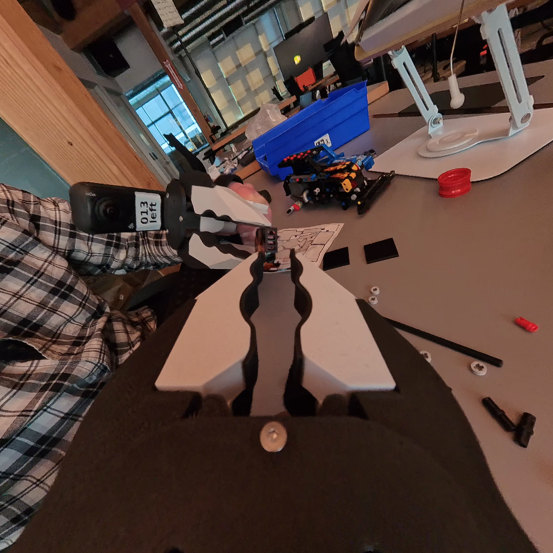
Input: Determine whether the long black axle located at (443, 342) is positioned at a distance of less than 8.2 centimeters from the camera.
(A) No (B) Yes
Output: (A)
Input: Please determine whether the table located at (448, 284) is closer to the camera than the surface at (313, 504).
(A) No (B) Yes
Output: (A)
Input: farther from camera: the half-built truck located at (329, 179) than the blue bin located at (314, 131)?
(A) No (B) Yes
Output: (A)
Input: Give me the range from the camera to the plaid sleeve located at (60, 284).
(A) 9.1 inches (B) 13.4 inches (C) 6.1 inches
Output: (B)
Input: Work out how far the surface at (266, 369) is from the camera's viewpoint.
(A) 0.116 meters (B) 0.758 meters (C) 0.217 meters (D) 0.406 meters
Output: (C)
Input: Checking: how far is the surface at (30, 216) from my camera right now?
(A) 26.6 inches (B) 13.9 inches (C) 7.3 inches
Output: (B)
